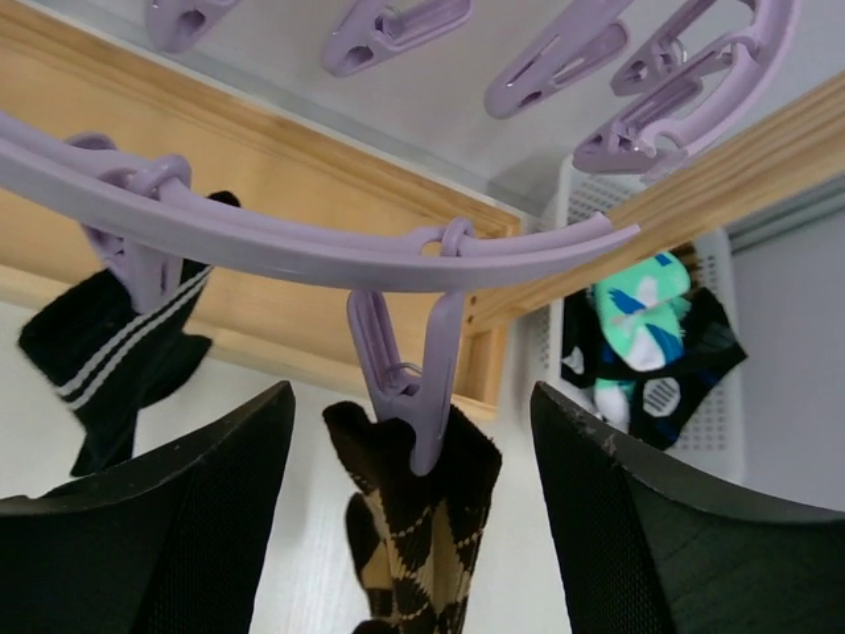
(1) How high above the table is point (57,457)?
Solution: 0.000 m.
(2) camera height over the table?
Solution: 0.493 m.
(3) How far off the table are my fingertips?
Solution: 0.356 m.
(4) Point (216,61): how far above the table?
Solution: 0.000 m.
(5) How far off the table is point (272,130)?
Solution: 0.051 m.
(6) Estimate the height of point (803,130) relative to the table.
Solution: 0.376 m.
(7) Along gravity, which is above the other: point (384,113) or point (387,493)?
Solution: Point (387,493).
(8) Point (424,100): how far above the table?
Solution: 0.073 m.
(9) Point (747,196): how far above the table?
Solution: 0.343 m.
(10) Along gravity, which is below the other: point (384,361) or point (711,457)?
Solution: Point (711,457).
